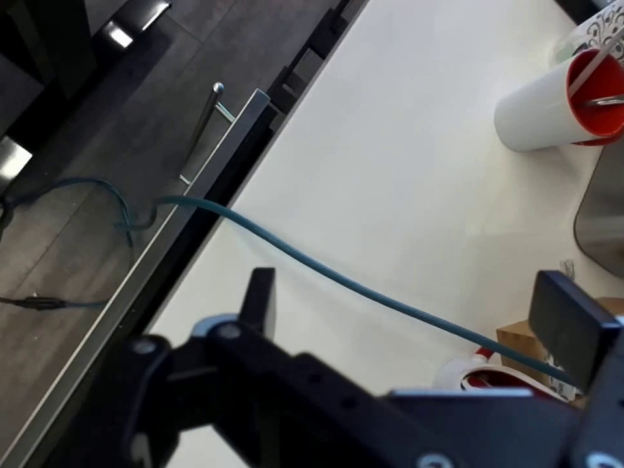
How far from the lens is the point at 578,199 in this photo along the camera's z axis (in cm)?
61.3

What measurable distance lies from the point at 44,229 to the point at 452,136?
1.04 metres

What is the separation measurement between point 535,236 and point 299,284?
31.1 cm

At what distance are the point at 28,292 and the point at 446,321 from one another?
1.06 m

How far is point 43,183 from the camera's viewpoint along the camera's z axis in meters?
1.18

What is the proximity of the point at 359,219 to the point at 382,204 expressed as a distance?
0.106 ft

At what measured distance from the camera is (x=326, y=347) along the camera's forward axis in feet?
1.58

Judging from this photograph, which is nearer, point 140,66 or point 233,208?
point 233,208

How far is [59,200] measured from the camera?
3.902 feet

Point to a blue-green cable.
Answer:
(380, 297)

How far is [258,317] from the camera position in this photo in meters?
0.12

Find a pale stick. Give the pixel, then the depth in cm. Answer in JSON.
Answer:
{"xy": [589, 70], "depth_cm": 47.8}

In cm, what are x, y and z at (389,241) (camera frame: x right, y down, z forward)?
(8.4, 0.8, 51.2)

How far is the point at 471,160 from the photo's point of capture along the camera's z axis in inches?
21.84

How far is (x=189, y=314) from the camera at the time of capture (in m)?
0.44

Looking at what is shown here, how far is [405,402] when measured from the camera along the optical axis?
0.09m

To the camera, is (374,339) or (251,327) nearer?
(251,327)

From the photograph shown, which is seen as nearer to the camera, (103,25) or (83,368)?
(83,368)

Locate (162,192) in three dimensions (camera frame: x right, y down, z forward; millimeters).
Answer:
(-400, -113, 1279)
